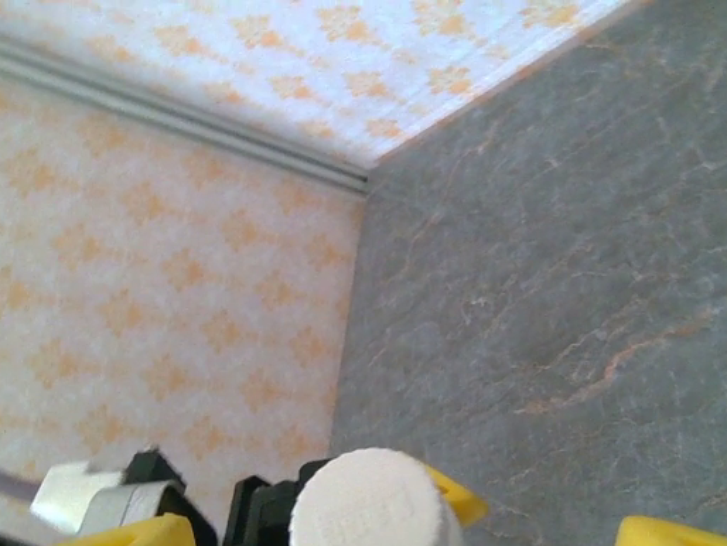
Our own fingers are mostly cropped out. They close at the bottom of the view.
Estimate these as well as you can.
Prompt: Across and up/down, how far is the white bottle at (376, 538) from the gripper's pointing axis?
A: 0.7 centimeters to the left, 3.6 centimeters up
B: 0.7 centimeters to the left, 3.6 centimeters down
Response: B

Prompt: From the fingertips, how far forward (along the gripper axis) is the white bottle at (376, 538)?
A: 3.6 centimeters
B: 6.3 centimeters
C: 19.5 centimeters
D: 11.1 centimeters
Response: A

